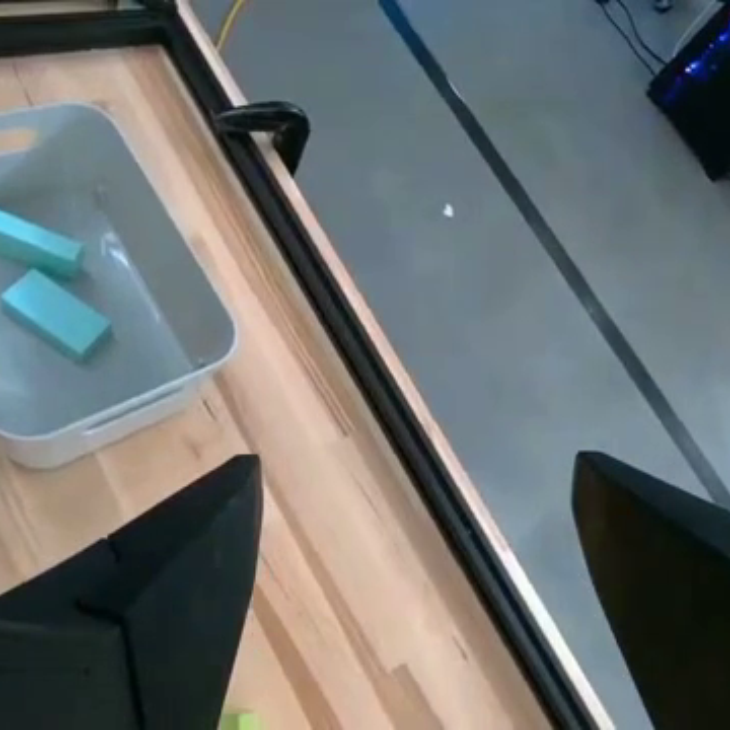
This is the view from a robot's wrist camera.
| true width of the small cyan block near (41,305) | 1.3 inches. |
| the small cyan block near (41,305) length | 2.4 inches. |
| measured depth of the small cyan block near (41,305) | 16.1 inches. |
